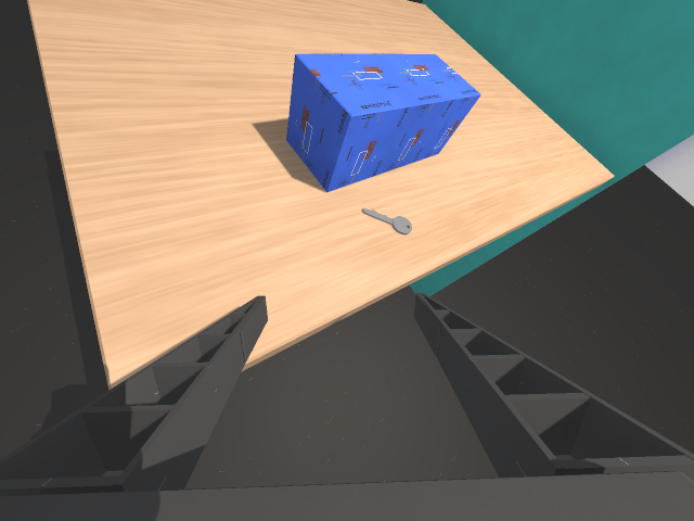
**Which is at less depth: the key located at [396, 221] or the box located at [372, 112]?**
the box

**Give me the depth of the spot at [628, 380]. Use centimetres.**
124.8 centimetres

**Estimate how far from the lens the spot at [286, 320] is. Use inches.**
6.9 inches

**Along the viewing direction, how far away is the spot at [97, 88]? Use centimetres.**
22.3 centimetres

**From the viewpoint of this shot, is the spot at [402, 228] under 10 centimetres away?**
no

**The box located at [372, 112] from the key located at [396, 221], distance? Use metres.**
0.101 metres

